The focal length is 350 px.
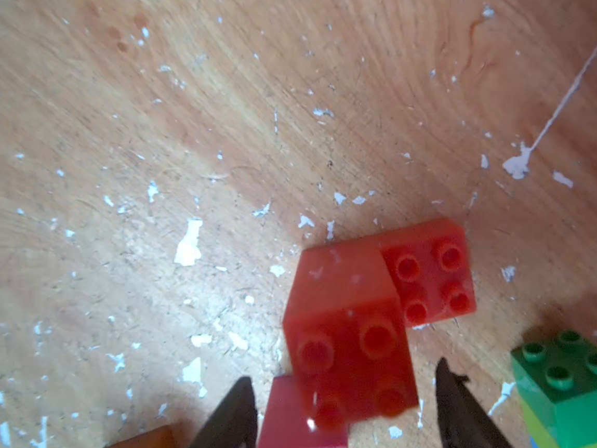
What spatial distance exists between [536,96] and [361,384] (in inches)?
4.80

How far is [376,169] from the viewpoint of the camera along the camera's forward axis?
138 mm

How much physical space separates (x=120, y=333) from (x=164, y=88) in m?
0.10

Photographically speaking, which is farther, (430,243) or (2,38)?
(2,38)

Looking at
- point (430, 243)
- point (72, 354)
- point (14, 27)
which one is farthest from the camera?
point (72, 354)

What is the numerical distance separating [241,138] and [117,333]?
0.307 feet

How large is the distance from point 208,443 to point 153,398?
104 mm

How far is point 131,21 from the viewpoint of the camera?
0.14m

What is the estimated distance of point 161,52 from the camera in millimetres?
139

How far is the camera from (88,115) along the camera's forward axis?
147mm

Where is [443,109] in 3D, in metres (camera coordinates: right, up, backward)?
(0.059, 0.043, -0.131)

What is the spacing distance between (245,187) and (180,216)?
2.9 centimetres

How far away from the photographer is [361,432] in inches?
6.39

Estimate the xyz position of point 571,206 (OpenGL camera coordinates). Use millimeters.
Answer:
(115, 7, -133)

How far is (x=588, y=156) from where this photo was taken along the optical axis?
0.419ft

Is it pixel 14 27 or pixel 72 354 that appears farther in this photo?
pixel 72 354

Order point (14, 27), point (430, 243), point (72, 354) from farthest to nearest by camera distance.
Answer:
point (72, 354) > point (14, 27) > point (430, 243)

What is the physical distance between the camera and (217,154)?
14.4 centimetres

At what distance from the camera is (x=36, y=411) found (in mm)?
175

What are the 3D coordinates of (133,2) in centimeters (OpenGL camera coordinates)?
(-6.1, 7.8, -13.7)

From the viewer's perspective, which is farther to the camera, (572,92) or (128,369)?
(128,369)

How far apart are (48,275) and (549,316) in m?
0.21

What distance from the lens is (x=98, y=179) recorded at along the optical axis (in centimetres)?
15.1
